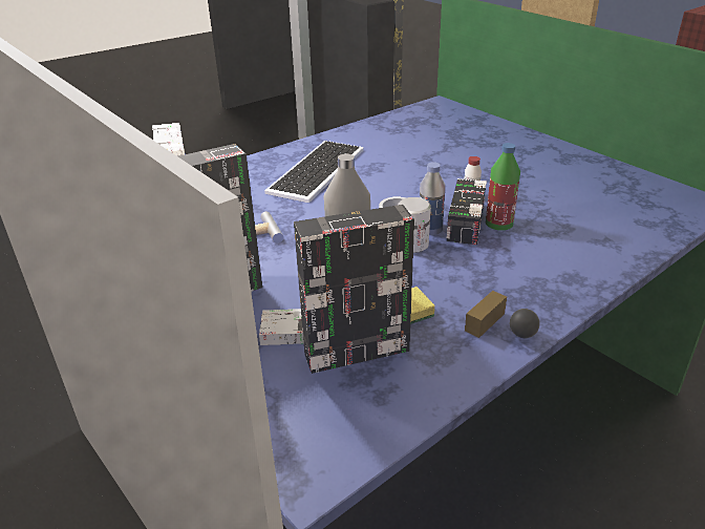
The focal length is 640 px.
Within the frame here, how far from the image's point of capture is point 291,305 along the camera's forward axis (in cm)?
131.3

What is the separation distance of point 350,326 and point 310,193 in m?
0.652

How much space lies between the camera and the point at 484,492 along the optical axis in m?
1.738

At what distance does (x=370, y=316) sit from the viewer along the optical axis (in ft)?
3.656

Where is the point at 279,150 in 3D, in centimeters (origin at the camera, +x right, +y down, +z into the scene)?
(-21.9, -34.4, 195.2)

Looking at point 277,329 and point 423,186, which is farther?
point 423,186

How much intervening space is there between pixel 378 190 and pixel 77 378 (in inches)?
35.11

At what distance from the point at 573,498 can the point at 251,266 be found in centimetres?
109.9

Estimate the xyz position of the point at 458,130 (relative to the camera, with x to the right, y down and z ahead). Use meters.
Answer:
(0.347, -0.436, 2.067)

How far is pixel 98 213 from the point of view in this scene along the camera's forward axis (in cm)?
87.5

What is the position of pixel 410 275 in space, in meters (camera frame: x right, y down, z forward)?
(0.100, 0.019, 1.091)

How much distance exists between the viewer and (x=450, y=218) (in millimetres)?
1469

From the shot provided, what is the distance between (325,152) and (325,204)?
0.737 meters

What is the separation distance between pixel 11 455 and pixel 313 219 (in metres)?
1.409

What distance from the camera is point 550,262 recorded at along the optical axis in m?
1.421

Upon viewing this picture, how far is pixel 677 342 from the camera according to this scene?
1935 mm

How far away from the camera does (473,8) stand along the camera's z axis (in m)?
2.079

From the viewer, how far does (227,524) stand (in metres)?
0.982

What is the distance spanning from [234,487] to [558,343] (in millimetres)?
664
